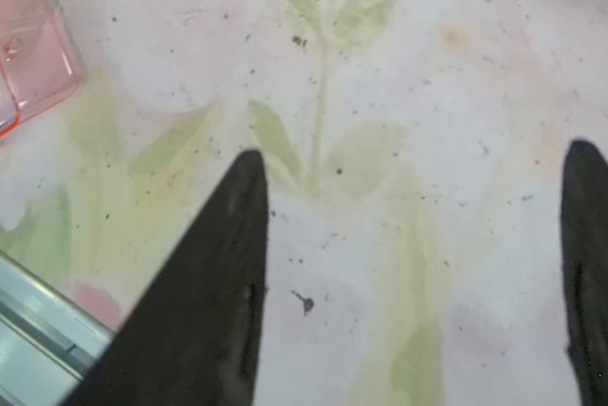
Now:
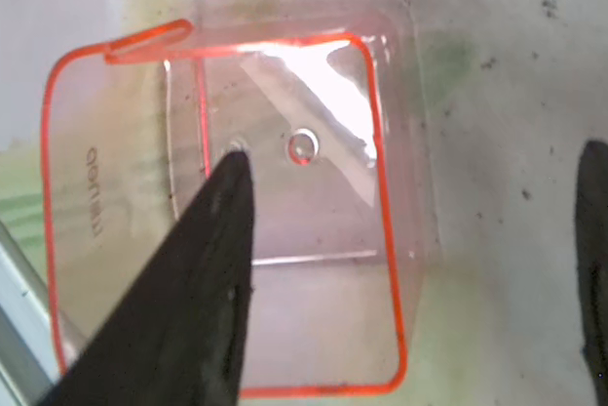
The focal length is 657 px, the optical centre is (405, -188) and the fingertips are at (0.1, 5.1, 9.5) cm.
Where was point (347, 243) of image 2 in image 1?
[46, 90]
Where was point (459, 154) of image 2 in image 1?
[79, 14]
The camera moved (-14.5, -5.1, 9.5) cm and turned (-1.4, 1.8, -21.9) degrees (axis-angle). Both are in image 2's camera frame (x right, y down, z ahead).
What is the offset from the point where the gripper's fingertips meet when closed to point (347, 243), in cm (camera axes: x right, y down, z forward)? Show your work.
In image 1: (46, 90)
Lens distortion: small
Corrected for the turn = (46, 90) rotated by (1.4, -1.8, 21.9) degrees = (-55, -82)
Shift in x = -55 − 347 = -402 px
Pixels from centre = -55 − 405 = -460 px
Depth = (focal length × move right − pixels from centre × move ahead) / shift = (657 × (-14.5) − (-460) × 9.5) / (-402) = (-9526.5 − (-4370)) / (-402) = -5156.5 / (-402) = 12.8 cm
Right of the camera ≈ -1.1 cm
Down from the camera ≈ 7.9 cm
From the fingertips = (right, down, depth) − fingertips = (-1.1, 7.9, 12.8) − (0.1, 5.1, 9.5) = (-1.2, 2.8, 3.3) cm
Between the fingers? no
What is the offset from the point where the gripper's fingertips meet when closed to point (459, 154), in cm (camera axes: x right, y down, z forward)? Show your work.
In image 1: (79, 14)
Lens distortion: small
Corrected for the turn = (79, 14) rotated by (1.4, -1.8, 21.9) degrees = (5, -141)
Shift in x = 5 − 459 = -454 px
Pixels from centre = 5 − 405 = -400 px
Depth = (focal length × move right − pixels from centre × move ahead) / shift = (657 × (-14.5) − (-400) × 9.5) / (-454) = (-9526.5 − (-3800)) / (-454) = -5726.5 / (-454) = 12.6 cm
Right of the camera ≈ 1.0 cm
Down from the camera ≈ 6.1 cm
From the fingertips = (right, down, depth) − fingertips = (1.0, 6.1, 12.6) − (0.1, 5.1, 9.5) = (0.9, 1.0, 3.1) cm
Between the fingers? no
